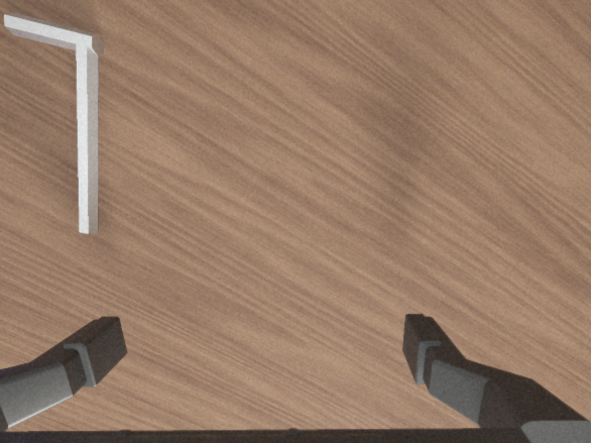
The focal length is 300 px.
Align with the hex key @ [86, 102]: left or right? left
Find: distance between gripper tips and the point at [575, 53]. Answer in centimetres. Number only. 15.3
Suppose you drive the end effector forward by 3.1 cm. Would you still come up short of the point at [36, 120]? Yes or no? no
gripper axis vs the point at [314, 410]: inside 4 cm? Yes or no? no
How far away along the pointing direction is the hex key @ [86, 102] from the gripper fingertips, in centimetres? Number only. 1.2
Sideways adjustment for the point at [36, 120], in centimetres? left 8.2
